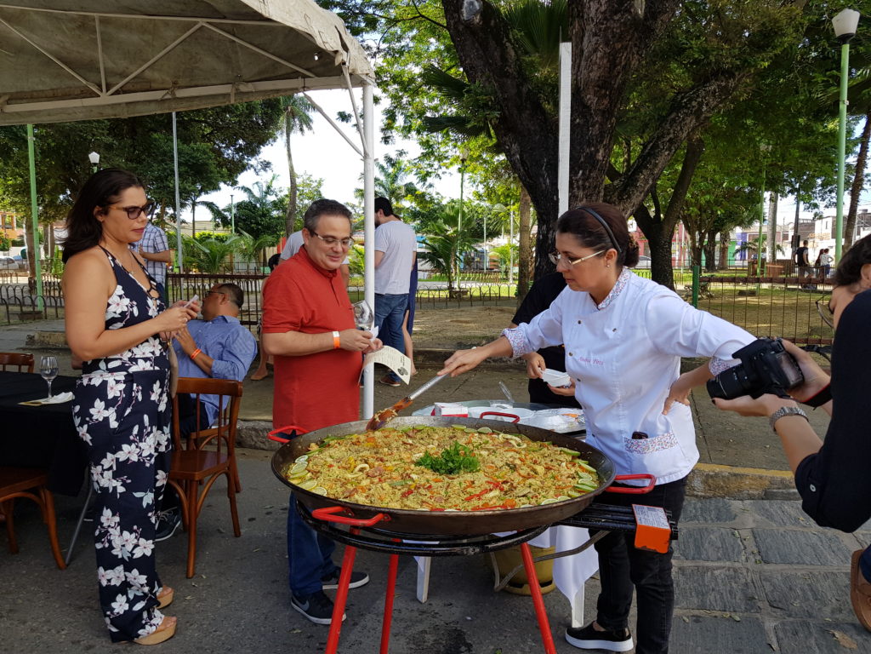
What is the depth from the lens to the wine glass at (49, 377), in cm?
388.5
